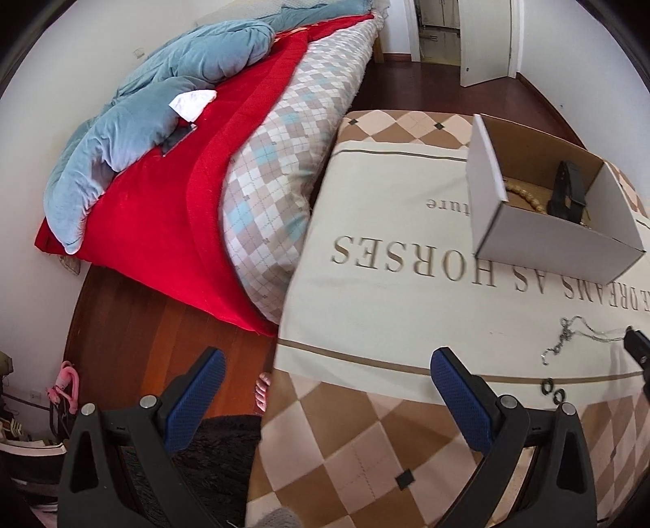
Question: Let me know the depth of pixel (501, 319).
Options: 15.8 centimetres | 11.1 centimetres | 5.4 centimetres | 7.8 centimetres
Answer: 15.8 centimetres

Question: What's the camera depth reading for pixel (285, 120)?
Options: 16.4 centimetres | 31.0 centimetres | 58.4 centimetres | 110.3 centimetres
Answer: 31.0 centimetres

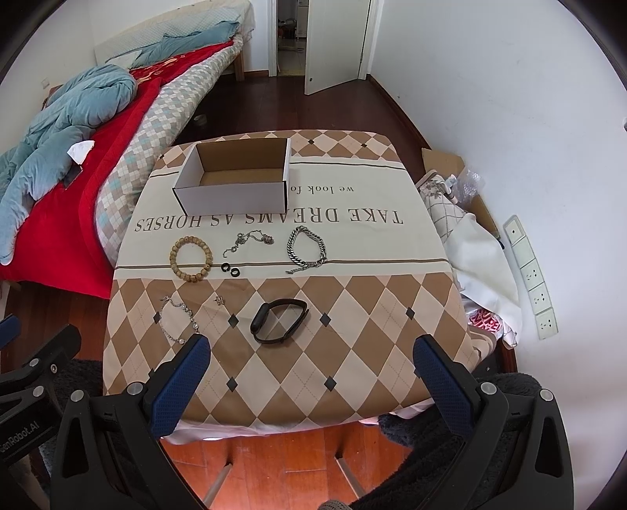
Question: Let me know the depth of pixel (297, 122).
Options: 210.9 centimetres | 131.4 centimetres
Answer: 131.4 centimetres

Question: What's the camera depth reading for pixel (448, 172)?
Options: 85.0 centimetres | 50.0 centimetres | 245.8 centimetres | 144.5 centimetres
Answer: 85.0 centimetres

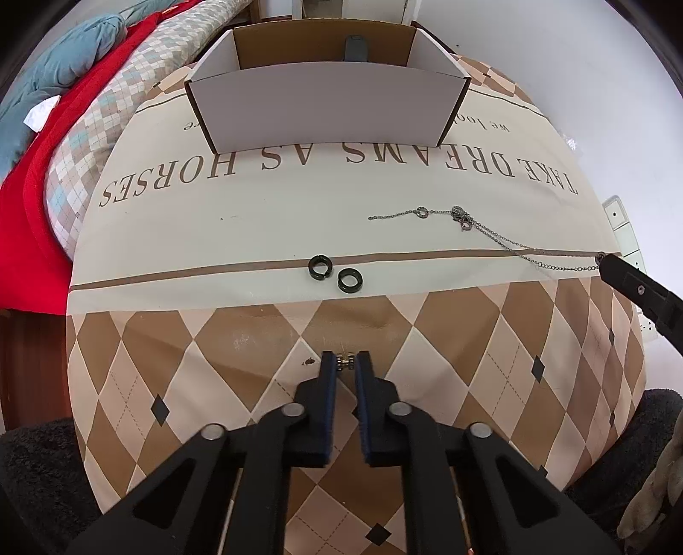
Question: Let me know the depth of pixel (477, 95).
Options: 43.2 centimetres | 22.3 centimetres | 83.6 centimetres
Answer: 22.3 centimetres

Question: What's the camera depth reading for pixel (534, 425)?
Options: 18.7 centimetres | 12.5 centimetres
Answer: 12.5 centimetres

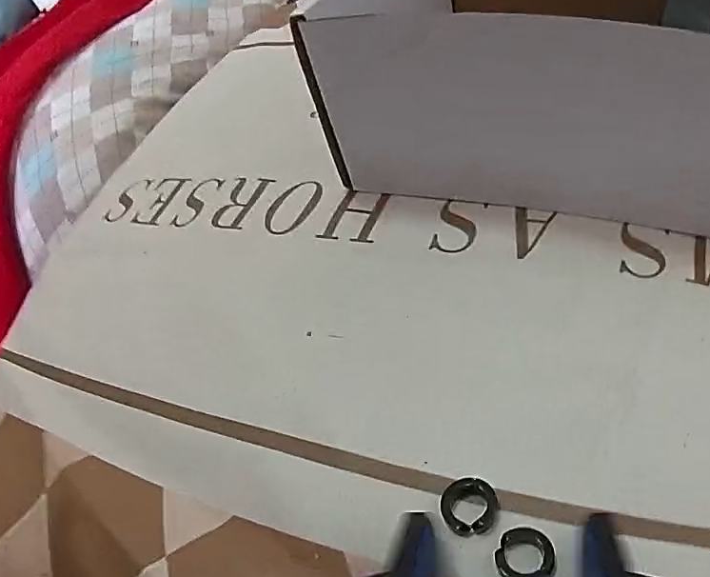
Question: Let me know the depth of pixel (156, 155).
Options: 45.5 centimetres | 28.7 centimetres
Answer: 28.7 centimetres

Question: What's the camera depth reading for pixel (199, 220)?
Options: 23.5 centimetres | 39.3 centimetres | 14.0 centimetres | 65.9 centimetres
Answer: 23.5 centimetres

